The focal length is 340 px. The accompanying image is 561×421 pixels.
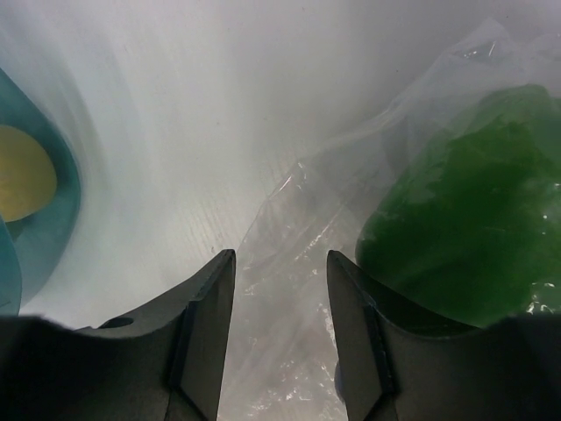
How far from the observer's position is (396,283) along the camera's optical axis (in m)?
0.139

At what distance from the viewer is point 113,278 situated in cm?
25.5

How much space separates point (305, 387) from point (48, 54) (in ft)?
0.883

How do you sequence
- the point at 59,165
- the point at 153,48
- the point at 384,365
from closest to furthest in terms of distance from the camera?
the point at 384,365
the point at 153,48
the point at 59,165

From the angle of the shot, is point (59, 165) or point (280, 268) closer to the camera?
point (280, 268)

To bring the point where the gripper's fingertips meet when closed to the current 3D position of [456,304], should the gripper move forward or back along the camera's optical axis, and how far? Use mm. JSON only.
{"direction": "back", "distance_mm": 25}

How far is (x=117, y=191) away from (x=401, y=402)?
216mm

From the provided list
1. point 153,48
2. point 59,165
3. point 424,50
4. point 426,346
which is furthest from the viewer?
point 59,165

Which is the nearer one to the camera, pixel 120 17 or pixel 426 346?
pixel 426 346

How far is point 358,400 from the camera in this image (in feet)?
0.303

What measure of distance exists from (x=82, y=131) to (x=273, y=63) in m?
0.139

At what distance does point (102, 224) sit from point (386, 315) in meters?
0.223

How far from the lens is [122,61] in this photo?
0.639 ft

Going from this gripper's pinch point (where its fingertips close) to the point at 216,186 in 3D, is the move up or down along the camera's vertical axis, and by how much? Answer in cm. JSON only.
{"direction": "up", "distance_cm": 3.5}

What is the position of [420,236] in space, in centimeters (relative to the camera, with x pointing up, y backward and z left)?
(-0.8, -12.8, -5.1)

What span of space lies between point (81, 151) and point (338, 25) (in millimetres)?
181

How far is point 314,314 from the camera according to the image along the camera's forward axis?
0.686 feet

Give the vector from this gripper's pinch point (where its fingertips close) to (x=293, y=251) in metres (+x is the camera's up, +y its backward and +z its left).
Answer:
(-0.002, -0.052, -0.007)

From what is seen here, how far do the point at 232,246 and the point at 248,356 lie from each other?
0.084 meters

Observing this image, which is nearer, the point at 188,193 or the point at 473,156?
the point at 473,156

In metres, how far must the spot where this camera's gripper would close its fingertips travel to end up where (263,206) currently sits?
0.050

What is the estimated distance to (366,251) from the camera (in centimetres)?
14.7

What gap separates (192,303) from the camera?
0.088 meters

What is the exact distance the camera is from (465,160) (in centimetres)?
11.4

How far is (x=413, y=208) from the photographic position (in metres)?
0.127

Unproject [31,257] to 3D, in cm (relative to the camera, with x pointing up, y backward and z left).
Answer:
(-3.6, -28.3, 21.1)

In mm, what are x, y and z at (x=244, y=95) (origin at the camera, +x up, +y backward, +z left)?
(61, -176, 20)
